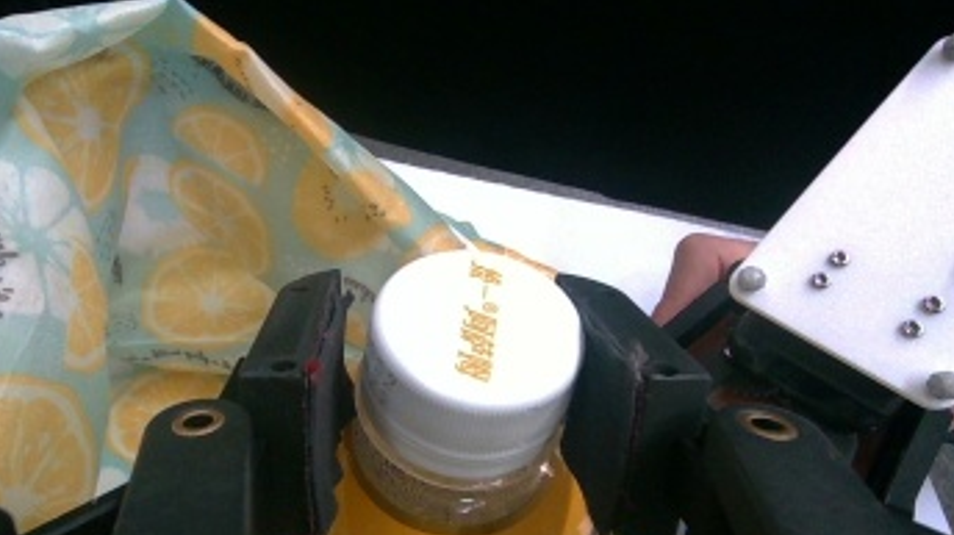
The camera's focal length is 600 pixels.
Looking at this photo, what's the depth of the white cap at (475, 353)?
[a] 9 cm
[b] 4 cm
[a] 9 cm

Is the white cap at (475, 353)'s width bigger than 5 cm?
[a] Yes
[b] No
[b] No

